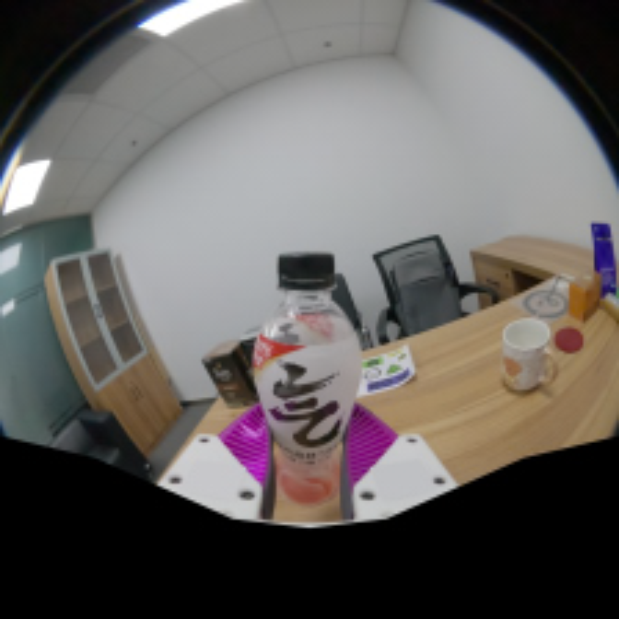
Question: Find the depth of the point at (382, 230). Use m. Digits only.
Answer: 1.517

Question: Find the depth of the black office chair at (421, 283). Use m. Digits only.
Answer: 1.070

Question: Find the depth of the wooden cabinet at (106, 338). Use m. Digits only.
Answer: 1.501

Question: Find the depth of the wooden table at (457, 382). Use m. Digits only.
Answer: 0.351

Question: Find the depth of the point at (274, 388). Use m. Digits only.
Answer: 0.098

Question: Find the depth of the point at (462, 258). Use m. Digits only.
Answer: 1.478

